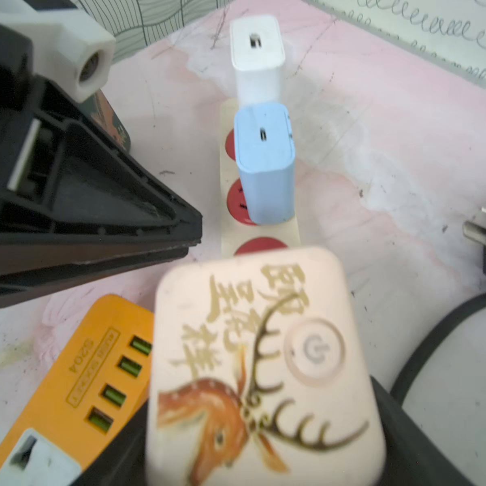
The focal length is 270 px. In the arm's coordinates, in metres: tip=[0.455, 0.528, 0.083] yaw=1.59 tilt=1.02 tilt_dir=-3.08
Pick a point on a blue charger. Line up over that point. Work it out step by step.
Blue charger: at (263, 125)
Spot straight below the gripper: (264, 393)
Offset right in the picture ≈ -0.001 m
Offset up in the picture ≈ 0.109 m
Picture right, in the arm's axes = (cos(yaw), sin(yaw)) = (cos(1.59), sin(1.59)) = (-0.019, 1.000)
Picture up, in the arm's axes = (-sin(yaw), cos(yaw)) = (-1.000, -0.019)
Move = offset right · picture right + offset up · picture up = -0.001 · (-0.019, 1.000) + 0.109 · (-1.000, -0.019) = (-0.109, -0.003) m
Target = tip + move = (0.455, 0.528) + (-0.109, -0.003) = (0.346, 0.525) m
Distance to move = √((-0.109)² + (-0.003)²) = 0.109 m
Lined up to begin with (within 0.02 m)? 0.109 ≥ 0.02, so no
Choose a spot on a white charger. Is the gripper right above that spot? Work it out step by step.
White charger: at (255, 33)
Spot straight below the gripper: (264, 393)
Offset right in the picture ≈ -0.005 m
Offset up in the picture ≈ 0.154 m
Picture right, in the arm's axes = (cos(yaw), sin(yaw)) = (cos(1.59), sin(1.59)) = (-0.019, 1.000)
Picture up, in the arm's axes = (-sin(yaw), cos(yaw)) = (-1.000, -0.019)
Move = offset right · picture right + offset up · picture up = -0.005 · (-0.019, 1.000) + 0.154 · (-1.000, -0.019) = (-0.154, -0.008) m
Target = tip + move = (0.455, 0.528) + (-0.154, -0.008) = (0.301, 0.520) m
Distance to move = √((-0.154)² + (-0.008)²) = 0.154 m
Lined up (within 0.02 m)? 0.154 ≥ 0.02, so no
